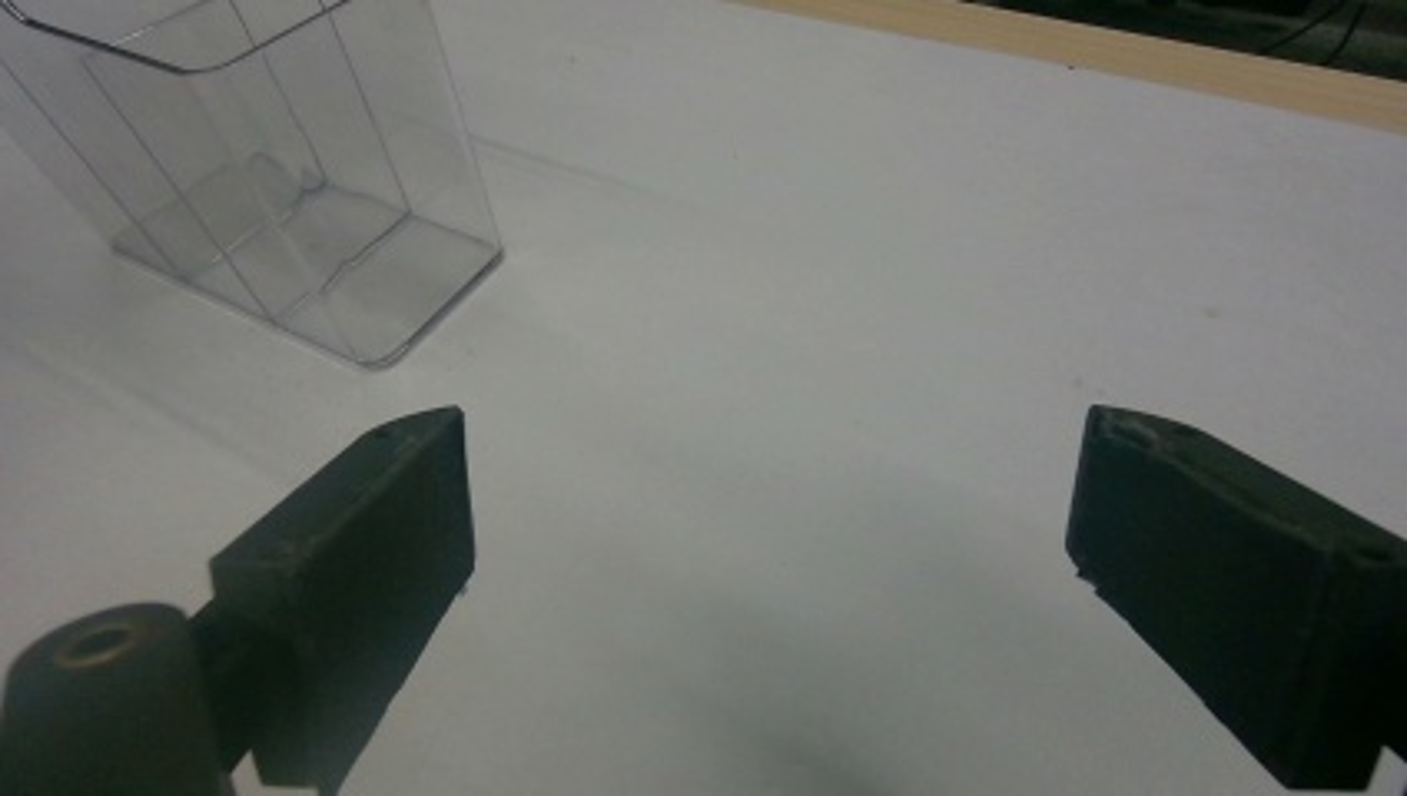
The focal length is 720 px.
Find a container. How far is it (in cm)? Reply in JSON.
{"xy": [240, 124], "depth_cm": 14.1}
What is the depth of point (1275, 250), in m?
0.217
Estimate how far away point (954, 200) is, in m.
0.237
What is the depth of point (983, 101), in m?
0.273
